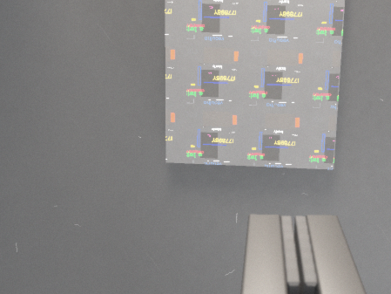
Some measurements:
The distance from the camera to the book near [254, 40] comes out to 33.7cm.
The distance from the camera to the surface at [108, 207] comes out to 40.5cm.
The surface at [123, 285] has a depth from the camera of 42.0cm.
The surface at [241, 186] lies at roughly 37.8cm from the camera.
